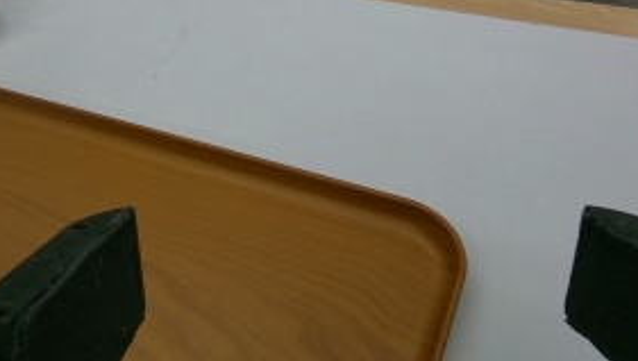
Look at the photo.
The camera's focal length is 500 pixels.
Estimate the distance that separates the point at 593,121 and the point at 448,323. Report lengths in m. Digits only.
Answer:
0.171
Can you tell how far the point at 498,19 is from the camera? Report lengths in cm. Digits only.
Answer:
38.0
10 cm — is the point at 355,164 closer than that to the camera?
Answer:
no
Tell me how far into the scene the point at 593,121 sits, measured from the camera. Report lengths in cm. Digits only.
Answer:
28.4
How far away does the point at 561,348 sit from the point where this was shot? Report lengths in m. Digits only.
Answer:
0.188
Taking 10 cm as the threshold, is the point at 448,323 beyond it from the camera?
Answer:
yes
